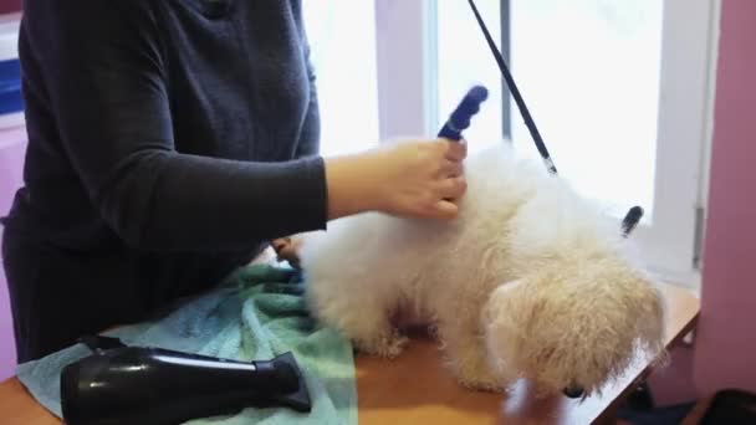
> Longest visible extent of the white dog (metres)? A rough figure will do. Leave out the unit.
0.4
